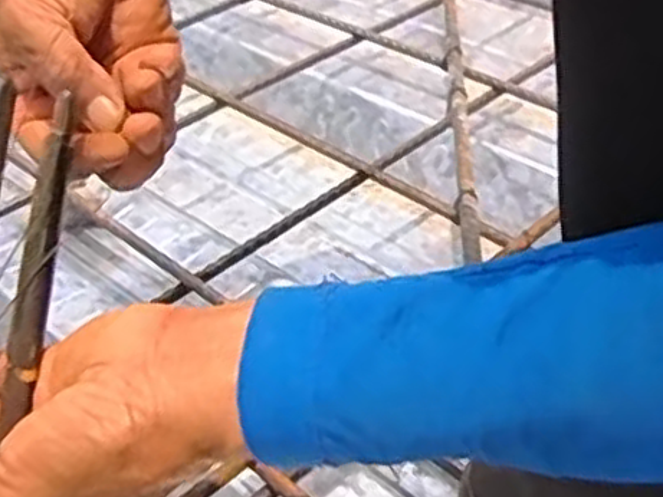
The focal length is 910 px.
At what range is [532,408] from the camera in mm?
258

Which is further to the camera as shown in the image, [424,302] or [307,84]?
[307,84]

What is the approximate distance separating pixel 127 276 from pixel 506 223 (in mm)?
274

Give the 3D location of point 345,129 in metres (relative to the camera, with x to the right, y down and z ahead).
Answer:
(0.013, -0.099, 0.761)

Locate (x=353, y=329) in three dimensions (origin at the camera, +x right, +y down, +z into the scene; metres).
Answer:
(0.007, 0.026, 0.288)

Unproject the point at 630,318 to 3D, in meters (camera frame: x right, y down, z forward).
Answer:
(0.086, 0.020, 0.255)

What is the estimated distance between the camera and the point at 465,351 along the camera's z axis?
270 mm

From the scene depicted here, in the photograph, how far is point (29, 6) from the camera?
386 mm

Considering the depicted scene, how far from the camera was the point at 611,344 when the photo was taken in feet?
0.84

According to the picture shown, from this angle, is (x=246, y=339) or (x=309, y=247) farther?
(x=309, y=247)

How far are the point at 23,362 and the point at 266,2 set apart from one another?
0.60m

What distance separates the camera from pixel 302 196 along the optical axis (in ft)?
2.42

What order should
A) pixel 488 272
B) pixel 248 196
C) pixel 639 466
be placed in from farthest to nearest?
pixel 248 196
pixel 488 272
pixel 639 466

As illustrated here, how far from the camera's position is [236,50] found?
2.776 feet

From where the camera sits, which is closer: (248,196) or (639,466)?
(639,466)

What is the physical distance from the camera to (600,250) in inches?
10.67

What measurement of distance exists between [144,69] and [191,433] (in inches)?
6.27

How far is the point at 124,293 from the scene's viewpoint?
22.58 inches

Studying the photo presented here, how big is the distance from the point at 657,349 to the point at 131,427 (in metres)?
0.17

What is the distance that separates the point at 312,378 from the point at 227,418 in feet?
0.10

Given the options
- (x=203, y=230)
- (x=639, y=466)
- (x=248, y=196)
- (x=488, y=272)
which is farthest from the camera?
(x=248, y=196)

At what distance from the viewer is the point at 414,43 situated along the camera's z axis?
0.84m

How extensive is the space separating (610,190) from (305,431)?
0.13m
